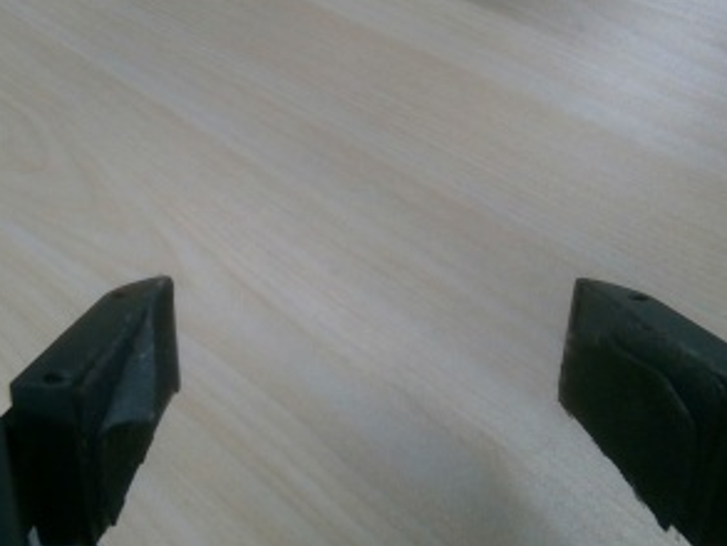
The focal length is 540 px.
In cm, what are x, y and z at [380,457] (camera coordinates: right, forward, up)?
(0.4, 13.7, -4.7)

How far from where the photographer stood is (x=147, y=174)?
18.2 cm

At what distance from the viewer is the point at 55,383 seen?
0.06 metres

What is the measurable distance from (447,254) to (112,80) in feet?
0.49

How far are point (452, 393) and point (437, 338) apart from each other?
16mm

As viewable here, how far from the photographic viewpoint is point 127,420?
7.4 centimetres

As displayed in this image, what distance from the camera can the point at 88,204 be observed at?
176 millimetres

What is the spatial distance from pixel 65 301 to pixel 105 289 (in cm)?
1.3

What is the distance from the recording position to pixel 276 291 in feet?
0.52

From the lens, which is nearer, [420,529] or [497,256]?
[420,529]

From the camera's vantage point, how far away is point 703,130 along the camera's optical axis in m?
0.19

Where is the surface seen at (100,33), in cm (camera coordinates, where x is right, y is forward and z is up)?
(-11.3, 22.1, 10.3)

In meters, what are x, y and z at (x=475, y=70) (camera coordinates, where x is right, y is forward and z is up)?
(0.041, 0.205, 0.076)

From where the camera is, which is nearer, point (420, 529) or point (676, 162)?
point (420, 529)

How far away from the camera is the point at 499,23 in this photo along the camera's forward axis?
0.716 ft

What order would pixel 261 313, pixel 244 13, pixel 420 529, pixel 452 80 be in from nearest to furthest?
pixel 420 529 < pixel 261 313 < pixel 452 80 < pixel 244 13

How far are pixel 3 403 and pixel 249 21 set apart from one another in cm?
17.2

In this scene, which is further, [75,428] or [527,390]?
[527,390]

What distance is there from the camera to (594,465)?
13.6 centimetres

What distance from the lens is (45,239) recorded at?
17.0 cm

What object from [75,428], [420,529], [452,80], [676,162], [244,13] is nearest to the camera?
[75,428]

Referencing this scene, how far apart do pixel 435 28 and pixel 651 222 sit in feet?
0.36

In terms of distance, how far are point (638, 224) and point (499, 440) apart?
0.08 metres
